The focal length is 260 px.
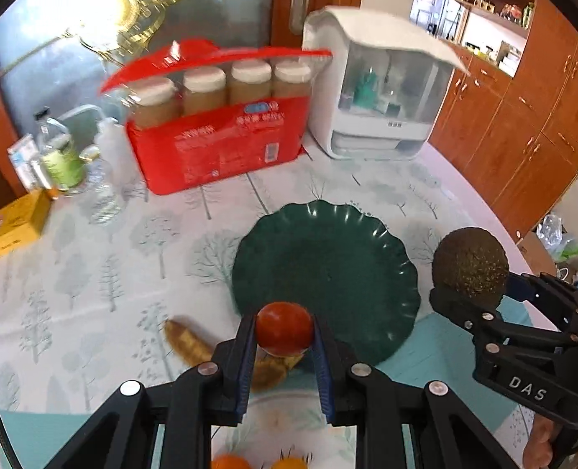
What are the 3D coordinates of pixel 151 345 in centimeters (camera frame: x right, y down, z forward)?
(-16.1, 12.7, 25.1)

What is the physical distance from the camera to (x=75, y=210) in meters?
0.362

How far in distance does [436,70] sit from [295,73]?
0.281 meters

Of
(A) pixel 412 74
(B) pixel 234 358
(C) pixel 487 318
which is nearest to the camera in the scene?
(B) pixel 234 358

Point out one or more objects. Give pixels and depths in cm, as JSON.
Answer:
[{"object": "tomato", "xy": [283, 328], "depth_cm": 10.4}, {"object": "worktop", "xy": [93, 245], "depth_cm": 32.2}]

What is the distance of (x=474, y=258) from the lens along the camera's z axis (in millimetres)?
131

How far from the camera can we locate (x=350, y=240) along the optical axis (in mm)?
360

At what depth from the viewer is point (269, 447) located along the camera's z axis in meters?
0.199

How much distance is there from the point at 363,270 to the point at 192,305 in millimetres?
225

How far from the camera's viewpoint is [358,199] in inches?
16.89

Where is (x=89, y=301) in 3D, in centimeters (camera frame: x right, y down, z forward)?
(-27.5, 8.6, 26.8)

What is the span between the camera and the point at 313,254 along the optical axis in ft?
1.121

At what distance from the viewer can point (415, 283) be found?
30.9cm

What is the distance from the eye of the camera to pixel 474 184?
1.556 metres

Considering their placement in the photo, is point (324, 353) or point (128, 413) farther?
point (324, 353)

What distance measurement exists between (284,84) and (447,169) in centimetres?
45.8

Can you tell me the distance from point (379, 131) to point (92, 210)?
517mm

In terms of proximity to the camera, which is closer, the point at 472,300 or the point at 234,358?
the point at 234,358
